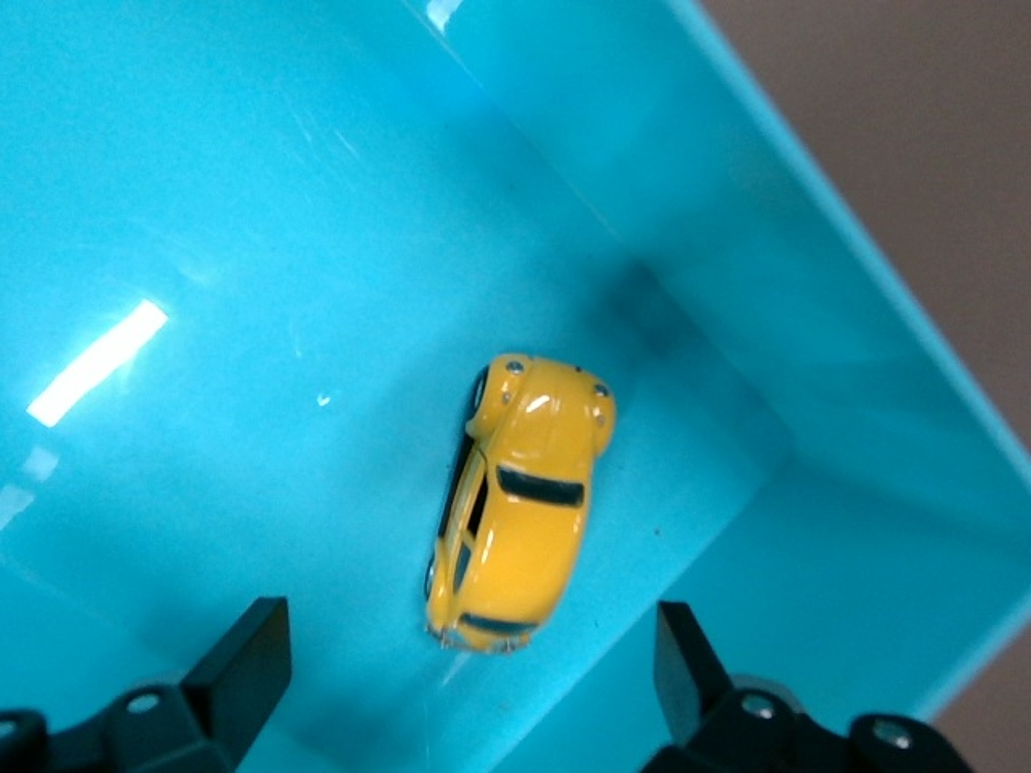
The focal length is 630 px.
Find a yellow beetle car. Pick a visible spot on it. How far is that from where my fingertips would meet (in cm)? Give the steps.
Where the fingertips would meet: at (478, 616), depth ≈ 16.4 cm
Yellow beetle car: at (542, 414), depth ≈ 19.9 cm
Forward = object depth - fingertip depth = 19.9 - 16.4 = 3.5 cm
Right of the fingertips ≈ 1.8 cm
Down from the fingertips ≈ -5.2 cm
Straight-line distance = sqrt(forward^2 + right^2 + down^2) = sqrt(3.5^2 + 1.8^2 + (-5.2)^2) = 6.5 cm
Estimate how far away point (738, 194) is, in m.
0.154
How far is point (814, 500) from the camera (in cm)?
24.5
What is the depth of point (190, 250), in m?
0.195
